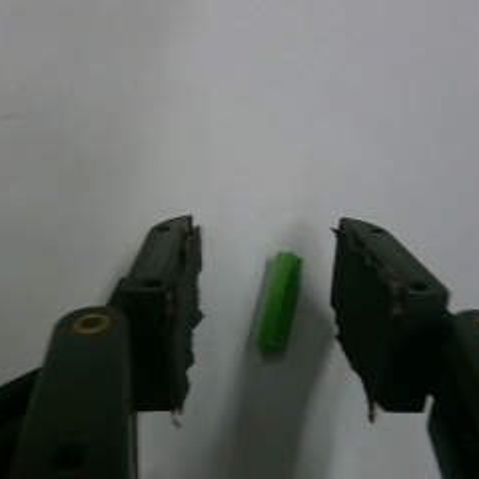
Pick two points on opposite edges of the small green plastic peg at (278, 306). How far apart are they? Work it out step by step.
Real size: about 2.6 cm
Endpoints: (268, 355), (291, 253)
Apparent size = sqrt((291 - 268)^2 + (355 - 253)^2) = 105 px
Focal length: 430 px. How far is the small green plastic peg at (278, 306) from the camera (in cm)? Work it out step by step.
Depth = focal length * real size / apparent size = 430 * 2.6 / 105 = 10.6 cm
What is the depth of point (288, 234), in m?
0.120
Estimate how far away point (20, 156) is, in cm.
11.5
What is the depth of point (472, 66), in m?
0.153
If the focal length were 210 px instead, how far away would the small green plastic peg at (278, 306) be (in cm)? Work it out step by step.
Depth = focal length * real size / apparent size = 210 * 2.6 / 105 = 5.2 cm
